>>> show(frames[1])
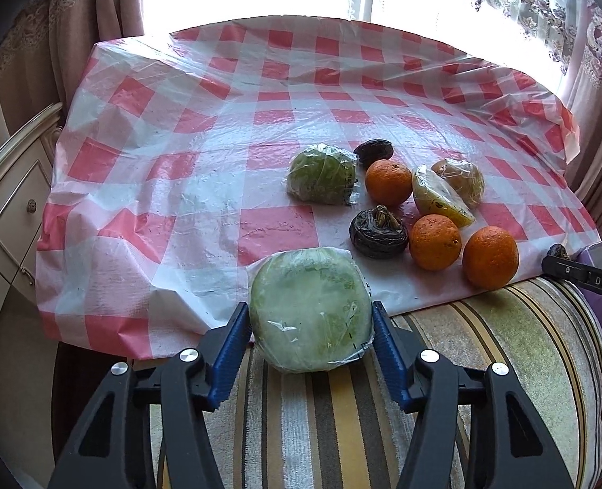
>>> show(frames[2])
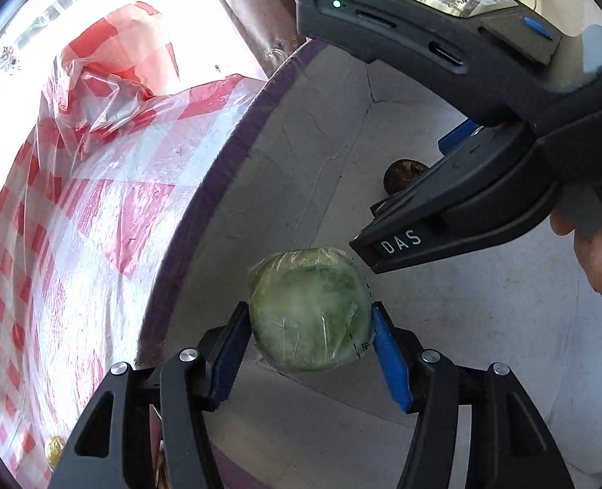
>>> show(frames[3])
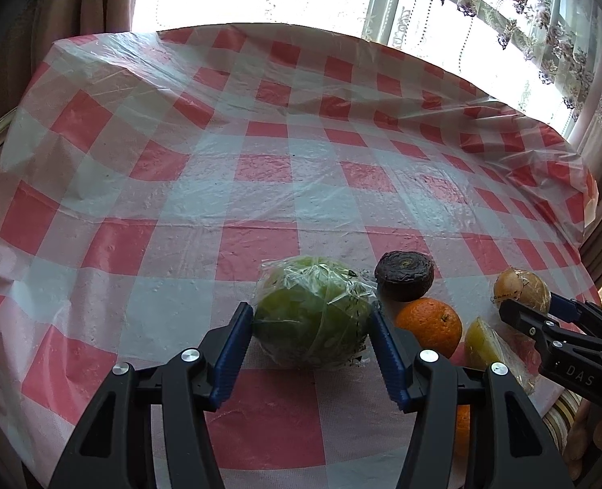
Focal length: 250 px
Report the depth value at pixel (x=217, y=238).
17.5 centimeters from the camera.
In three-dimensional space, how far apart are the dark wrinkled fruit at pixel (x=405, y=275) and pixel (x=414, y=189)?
approx 16.5 centimeters
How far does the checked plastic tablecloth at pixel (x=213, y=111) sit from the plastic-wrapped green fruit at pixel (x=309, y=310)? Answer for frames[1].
About 36.3 centimeters, straight-line.
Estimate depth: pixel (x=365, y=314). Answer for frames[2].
Looks like 11.0 centimeters.
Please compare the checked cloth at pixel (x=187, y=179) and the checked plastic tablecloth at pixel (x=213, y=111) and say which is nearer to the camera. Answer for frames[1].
The nearer one is the checked cloth.
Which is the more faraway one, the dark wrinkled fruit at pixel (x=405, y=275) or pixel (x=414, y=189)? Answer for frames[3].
The farther one is pixel (x=414, y=189).
